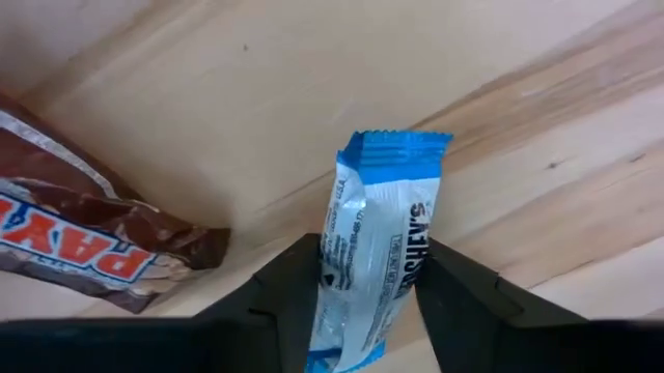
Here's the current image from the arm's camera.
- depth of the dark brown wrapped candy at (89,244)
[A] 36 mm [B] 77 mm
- B
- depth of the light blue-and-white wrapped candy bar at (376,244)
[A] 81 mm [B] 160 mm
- A
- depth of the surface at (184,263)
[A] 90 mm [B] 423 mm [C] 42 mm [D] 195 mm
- A
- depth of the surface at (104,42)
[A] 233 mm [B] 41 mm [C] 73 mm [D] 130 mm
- C
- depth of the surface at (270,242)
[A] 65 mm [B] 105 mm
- B
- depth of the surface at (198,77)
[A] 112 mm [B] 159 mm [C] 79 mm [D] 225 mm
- C
